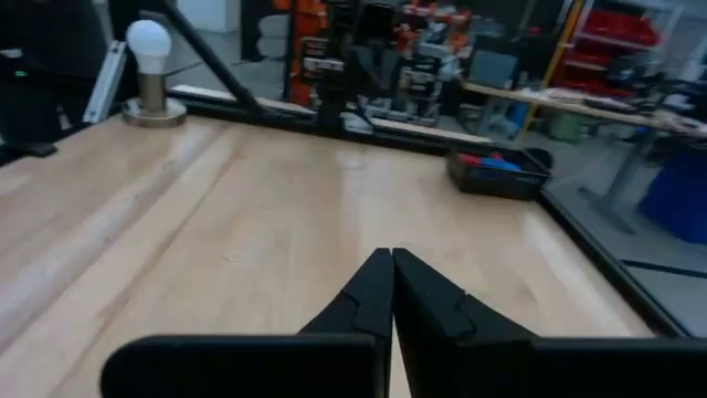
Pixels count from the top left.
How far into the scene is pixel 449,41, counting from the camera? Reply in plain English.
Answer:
In camera coordinates, pixel 449,41 has a depth of 203.3 cm.
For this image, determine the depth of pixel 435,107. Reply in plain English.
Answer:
Measured from the camera, pixel 435,107 is 222.5 cm away.
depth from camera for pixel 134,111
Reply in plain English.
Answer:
Looking through the camera, pixel 134,111 is about 57.4 cm away.
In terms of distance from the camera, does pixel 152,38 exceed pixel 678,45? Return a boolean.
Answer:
False
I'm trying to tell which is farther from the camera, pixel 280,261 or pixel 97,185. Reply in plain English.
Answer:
Checking pixel 280,261 against pixel 97,185, the farther from the camera turns out to be pixel 97,185.
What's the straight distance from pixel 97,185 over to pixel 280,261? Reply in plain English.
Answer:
The distance separating pixel 97,185 and pixel 280,261 is roughly 24.5 cm.
